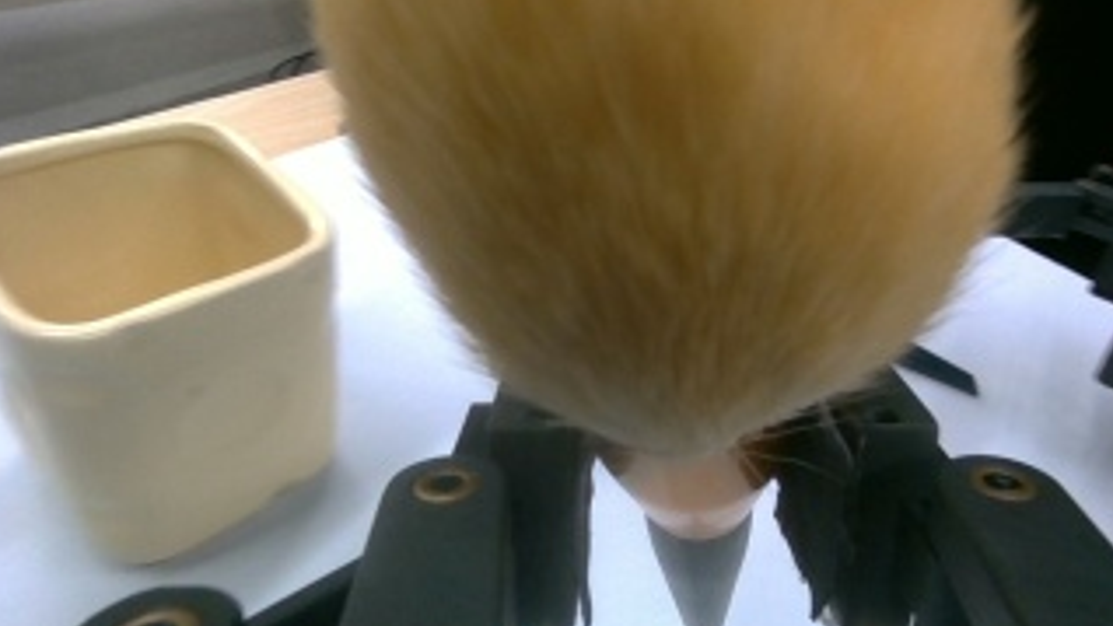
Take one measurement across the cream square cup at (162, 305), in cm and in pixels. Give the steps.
Actual size: about 12.6 cm
Endpoints: (80, 134), (259, 506)
Size in pixels = sqrt((259 - 80)^2 + (506 - 134)^2) = 413 px
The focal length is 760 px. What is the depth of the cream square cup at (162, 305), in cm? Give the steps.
Distance from the camera = focal length * actual size / size in pixels = 760 * 12.6 / 413 = 23.2 cm
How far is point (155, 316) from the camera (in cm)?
17.9
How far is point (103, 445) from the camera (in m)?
0.20
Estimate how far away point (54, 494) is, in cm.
25.1
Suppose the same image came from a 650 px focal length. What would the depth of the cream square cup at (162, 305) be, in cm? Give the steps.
Distance from the camera = focal length * actual size / size in pixels = 650 * 12.6 / 413 = 19.8 cm
